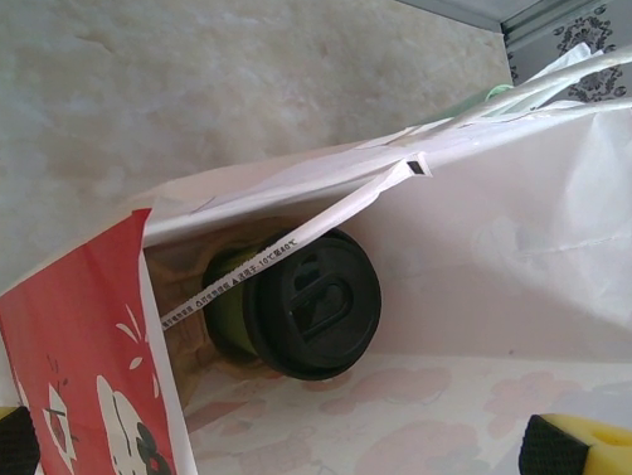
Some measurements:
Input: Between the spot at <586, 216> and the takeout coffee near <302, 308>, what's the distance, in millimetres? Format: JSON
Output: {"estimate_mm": 139}
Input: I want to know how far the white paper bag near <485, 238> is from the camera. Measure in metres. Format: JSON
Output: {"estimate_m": 0.265}
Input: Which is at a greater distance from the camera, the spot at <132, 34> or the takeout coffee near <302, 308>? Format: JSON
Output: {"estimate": "spot at <132, 34>"}
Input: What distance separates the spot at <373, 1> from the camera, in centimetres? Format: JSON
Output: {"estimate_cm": 56.5}
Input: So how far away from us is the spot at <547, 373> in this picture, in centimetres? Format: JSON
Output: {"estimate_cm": 24.1}
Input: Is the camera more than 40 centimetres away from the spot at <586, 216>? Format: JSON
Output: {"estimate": false}
